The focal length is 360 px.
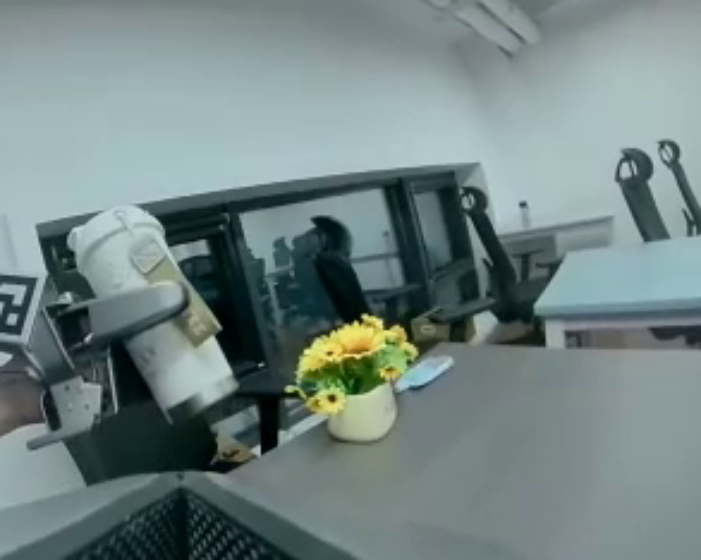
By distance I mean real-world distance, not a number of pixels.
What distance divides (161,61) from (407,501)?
1.69 meters

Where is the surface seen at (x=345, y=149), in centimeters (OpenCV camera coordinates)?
(0.2, -73.0, 205.6)

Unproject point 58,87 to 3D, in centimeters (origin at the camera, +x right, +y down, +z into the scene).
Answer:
(-98.9, -75.4, 92.1)

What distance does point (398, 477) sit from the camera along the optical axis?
47.4cm

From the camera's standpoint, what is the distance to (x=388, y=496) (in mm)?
436

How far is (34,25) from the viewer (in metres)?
0.84

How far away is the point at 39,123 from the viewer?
86.5cm

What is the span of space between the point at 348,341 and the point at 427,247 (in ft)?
8.71

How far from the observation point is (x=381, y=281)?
8.991 feet

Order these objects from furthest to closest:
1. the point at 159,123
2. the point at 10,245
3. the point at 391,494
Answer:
the point at 159,123 > the point at 10,245 > the point at 391,494

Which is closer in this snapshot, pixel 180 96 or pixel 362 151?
pixel 180 96

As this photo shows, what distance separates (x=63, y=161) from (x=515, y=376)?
142.2 centimetres

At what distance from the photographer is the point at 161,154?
1223 millimetres

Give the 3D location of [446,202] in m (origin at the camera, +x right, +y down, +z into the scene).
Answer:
(0.897, -0.700, 3.518)

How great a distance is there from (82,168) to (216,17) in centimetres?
109.7

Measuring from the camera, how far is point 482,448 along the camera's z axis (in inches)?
20.13

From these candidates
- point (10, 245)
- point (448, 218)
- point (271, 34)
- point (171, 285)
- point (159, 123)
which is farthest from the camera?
point (448, 218)

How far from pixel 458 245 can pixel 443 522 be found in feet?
11.21

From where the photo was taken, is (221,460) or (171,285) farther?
(221,460)

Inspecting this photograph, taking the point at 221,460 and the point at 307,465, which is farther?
the point at 221,460

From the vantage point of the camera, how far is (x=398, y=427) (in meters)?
0.60

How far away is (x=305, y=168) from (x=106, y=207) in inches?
40.19

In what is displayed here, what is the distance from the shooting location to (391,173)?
2440 millimetres
